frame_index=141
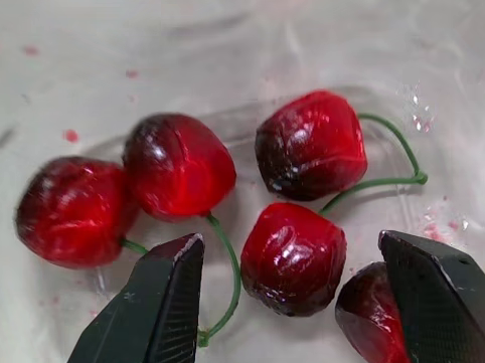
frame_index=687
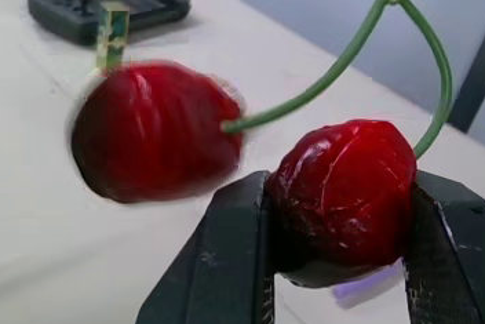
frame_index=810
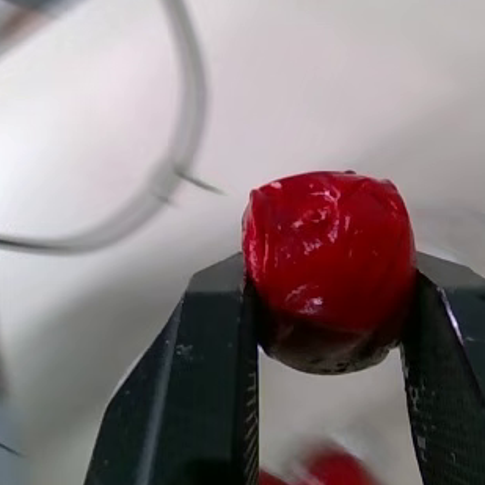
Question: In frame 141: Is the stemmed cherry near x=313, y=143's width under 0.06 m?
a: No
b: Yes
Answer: b

